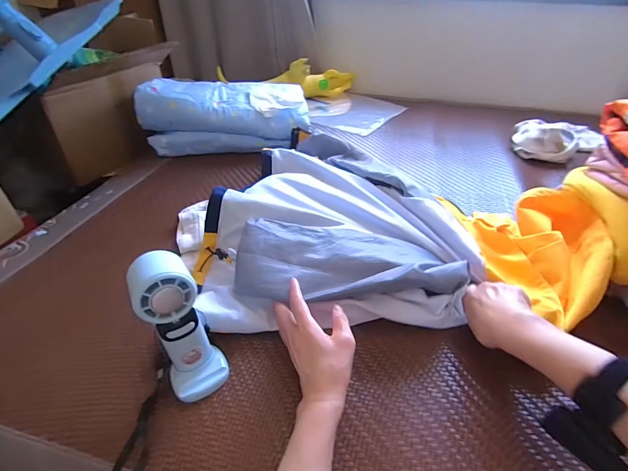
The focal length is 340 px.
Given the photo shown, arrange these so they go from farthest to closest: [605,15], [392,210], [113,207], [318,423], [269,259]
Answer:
[605,15] > [113,207] > [392,210] > [269,259] > [318,423]

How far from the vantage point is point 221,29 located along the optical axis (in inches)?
50.07

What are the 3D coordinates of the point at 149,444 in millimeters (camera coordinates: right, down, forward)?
(-174, 221, 357)

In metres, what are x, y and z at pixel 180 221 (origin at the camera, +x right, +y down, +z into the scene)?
(-0.248, -0.026, 0.629)

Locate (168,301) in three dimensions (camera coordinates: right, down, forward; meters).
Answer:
(-0.144, 0.065, 0.334)

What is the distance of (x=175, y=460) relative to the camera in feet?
1.148

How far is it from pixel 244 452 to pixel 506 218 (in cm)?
61.4

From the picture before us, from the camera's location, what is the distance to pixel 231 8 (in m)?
1.225

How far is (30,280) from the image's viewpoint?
498 millimetres

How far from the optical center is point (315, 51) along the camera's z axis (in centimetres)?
122.8

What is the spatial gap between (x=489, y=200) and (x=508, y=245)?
0.211 metres

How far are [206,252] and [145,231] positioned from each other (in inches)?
6.33

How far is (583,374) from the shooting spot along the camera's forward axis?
0.305m

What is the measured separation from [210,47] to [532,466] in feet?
4.906

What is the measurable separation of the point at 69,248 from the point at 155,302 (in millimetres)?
360

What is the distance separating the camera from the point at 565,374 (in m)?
0.320

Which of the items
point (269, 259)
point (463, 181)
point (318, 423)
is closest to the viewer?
point (318, 423)

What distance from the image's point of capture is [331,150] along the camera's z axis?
78.9 centimetres

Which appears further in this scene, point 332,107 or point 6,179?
point 332,107

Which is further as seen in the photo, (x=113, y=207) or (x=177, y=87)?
(x=177, y=87)

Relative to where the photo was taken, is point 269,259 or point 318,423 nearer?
point 318,423

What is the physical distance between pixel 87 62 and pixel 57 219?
13.90 inches

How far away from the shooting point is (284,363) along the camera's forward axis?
433 mm
